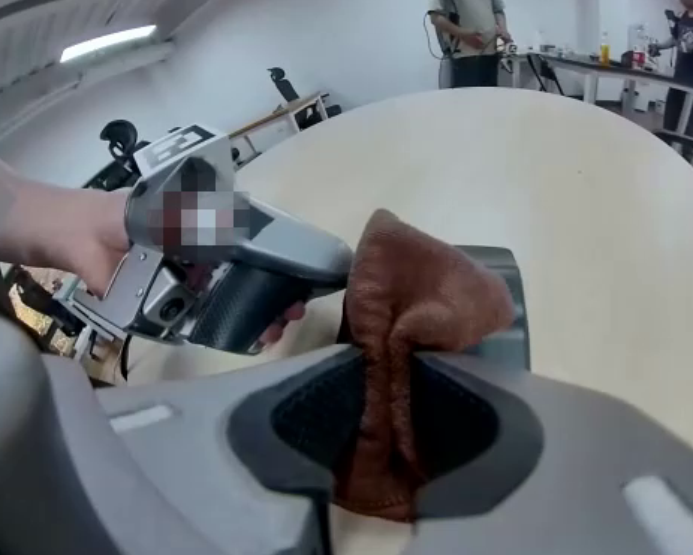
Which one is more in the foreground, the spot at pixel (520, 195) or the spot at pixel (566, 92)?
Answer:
spot at pixel (520, 195)
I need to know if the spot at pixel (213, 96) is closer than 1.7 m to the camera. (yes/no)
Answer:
no
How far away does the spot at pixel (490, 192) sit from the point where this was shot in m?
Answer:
0.21
